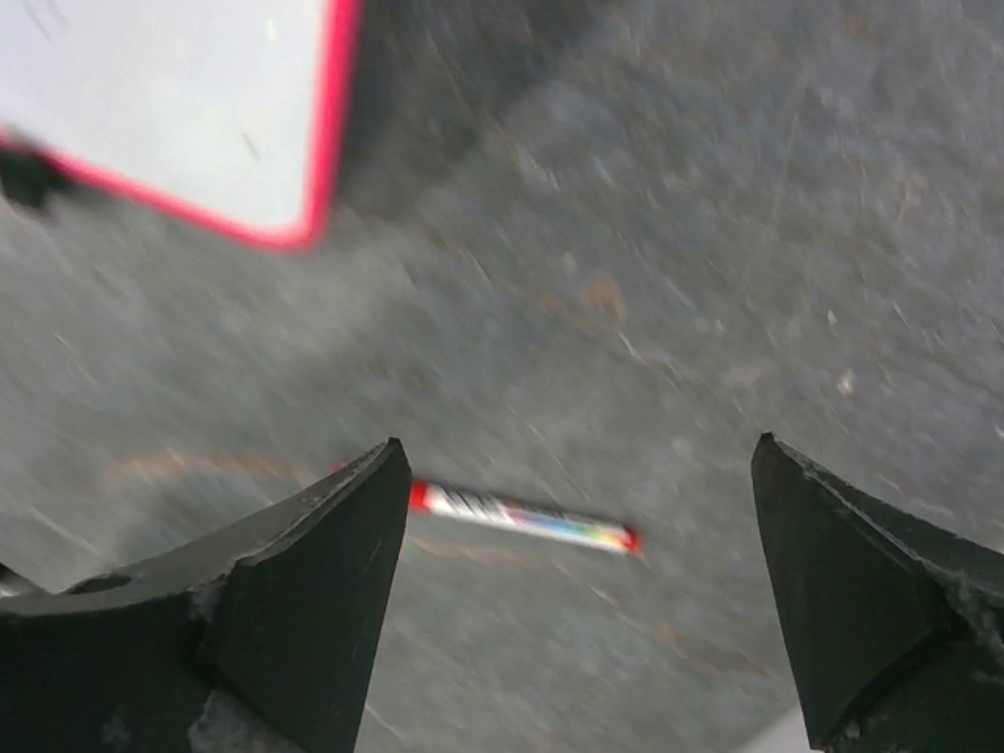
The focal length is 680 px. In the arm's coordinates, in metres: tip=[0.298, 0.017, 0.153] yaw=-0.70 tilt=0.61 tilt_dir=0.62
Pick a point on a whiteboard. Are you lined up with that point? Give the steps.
Whiteboard: pixel (173, 98)
Spot straight below the gripper: (525, 318)
Gap right in the picture ≈ -0.104 m
Gap up in the picture ≈ 0.080 m
Picture right, in the arm's axes = (cos(yaw), sin(yaw)) = (cos(-0.70), sin(-0.70)) = (0.765, -0.644)
Picture up, in the arm's axes = (-sin(yaw), cos(yaw)) = (0.644, 0.765)
Move = gap right · picture right + gap up · picture up = -0.104 · (0.765, -0.644) + 0.080 · (0.644, 0.765) = (-0.028, 0.128) m
Goal = tip + move = (0.298, 0.017) + (-0.028, 0.128) = (0.270, 0.145) m
Length of the move = √((-0.028)² + 0.128²) = 0.131 m
Lined up (within 0.02 m)? 0.131 ≥ 0.02, so no
